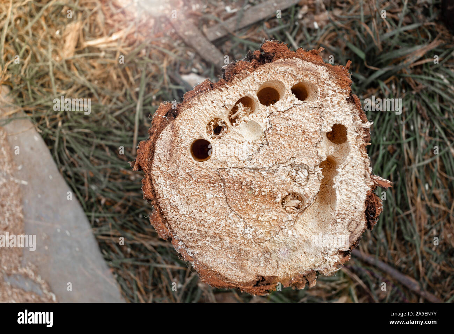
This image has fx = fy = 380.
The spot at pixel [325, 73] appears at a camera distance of 331 millimetres.
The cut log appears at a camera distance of 334 millimetres.
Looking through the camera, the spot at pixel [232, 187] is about 334 millimetres away.
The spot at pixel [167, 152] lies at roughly 332 millimetres from the camera.
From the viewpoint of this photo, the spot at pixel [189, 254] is 338 millimetres away.
